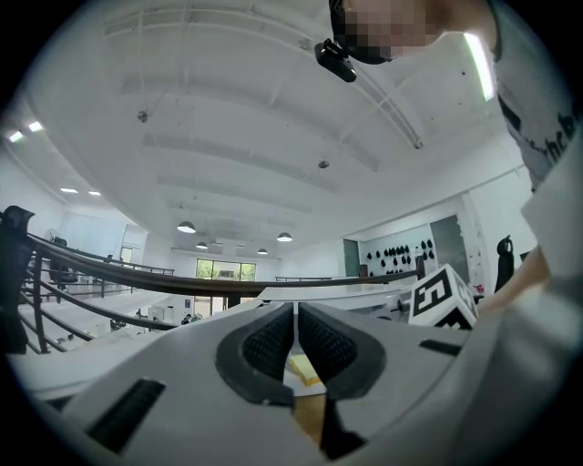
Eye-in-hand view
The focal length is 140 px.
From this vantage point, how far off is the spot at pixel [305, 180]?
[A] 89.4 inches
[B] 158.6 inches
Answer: [B]
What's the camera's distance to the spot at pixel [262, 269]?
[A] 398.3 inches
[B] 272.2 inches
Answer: [B]
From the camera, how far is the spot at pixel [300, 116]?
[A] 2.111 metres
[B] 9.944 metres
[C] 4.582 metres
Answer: [A]
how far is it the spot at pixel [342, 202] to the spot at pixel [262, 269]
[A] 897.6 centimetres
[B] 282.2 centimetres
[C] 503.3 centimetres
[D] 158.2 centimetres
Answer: [C]
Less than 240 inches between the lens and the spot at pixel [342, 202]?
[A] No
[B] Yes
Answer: [B]
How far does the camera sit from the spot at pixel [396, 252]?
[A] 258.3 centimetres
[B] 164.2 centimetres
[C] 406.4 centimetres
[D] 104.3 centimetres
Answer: [C]
